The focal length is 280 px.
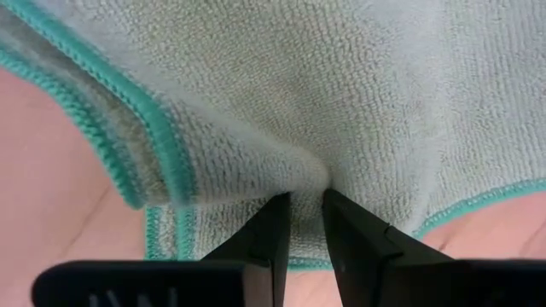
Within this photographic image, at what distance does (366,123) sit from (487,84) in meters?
0.055

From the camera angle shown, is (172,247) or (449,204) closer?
(172,247)

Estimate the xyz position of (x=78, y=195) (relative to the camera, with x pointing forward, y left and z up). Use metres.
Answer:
(0.086, 0.062, -0.012)

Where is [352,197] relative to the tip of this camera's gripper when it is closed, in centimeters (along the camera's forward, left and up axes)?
(0.3, -2.2, 0.2)

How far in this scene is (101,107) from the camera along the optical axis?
83 mm

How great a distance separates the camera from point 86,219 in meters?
0.089

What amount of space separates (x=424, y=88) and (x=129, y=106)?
0.347 ft

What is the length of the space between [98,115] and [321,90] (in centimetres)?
7.2

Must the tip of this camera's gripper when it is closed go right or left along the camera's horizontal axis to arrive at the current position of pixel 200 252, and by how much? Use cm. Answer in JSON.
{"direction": "left", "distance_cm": 3.8}

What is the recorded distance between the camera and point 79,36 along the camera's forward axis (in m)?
0.078

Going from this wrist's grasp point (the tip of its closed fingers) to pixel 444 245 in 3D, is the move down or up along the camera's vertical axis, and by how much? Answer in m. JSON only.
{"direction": "down", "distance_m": 0.025}

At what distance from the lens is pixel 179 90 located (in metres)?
0.089

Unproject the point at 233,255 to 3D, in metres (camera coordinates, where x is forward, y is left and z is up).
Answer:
(0.059, 0.009, -0.021)

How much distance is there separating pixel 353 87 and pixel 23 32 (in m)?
0.101

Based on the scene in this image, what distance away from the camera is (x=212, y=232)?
0.339 ft

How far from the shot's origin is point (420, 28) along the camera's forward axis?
0.100 metres

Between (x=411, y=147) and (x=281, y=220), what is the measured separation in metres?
0.065

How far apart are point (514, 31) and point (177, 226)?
146mm

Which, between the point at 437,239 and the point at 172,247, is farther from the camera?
the point at 437,239

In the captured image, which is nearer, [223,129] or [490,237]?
[223,129]

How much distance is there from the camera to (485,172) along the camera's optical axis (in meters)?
0.124

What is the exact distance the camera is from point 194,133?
9.0 cm

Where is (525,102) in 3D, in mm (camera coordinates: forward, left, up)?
(114, -105, 22)

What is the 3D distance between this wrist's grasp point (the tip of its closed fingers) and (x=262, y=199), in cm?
1.7

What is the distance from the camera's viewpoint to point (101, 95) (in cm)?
8.3
